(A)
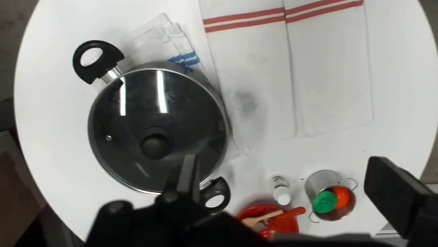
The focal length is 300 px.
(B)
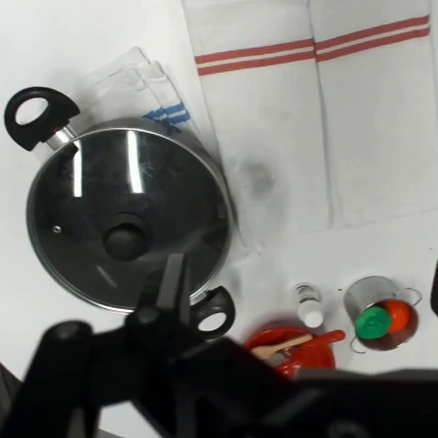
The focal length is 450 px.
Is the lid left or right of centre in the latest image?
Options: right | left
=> left
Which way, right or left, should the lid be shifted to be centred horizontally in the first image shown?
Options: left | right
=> right
